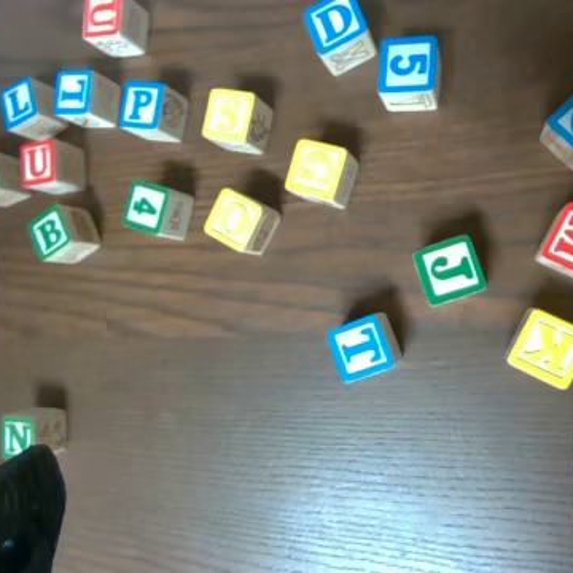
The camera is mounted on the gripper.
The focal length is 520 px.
To reach the cube at (411, 56), the yellow block at (231, 225) would have to move horizontally in the image, toward the right.
Gripper direction (vertical, image) to get closer to the cube at (411, 56): up.
